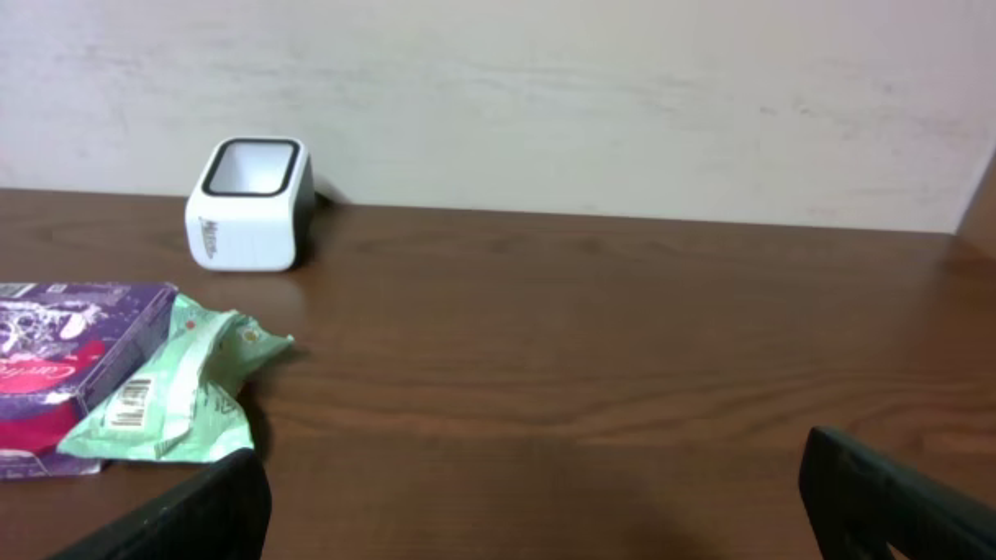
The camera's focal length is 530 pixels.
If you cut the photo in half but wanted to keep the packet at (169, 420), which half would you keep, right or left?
left
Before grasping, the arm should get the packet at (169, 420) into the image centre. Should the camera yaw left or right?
left
